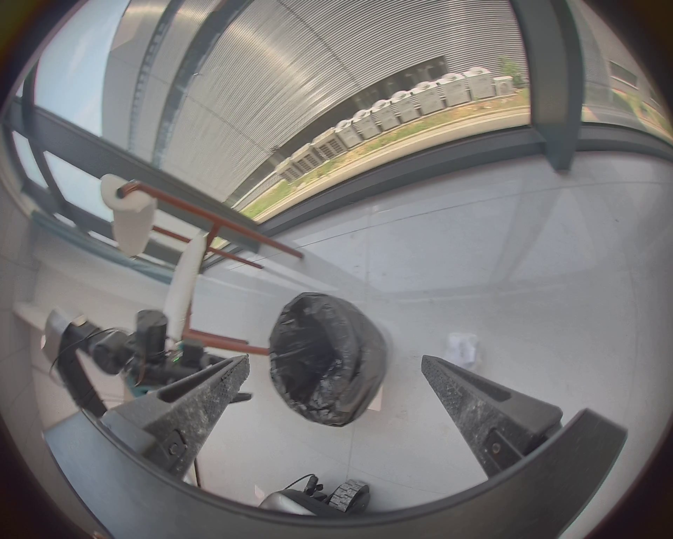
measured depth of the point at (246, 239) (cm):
102.9
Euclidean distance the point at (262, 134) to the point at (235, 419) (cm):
133.1
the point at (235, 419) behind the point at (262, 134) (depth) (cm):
22.3
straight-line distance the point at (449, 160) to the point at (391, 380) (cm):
65.4
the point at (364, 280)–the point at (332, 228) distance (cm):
28.4
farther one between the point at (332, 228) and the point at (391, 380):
point at (332, 228)
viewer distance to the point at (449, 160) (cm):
44.5
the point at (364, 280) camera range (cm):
57.3
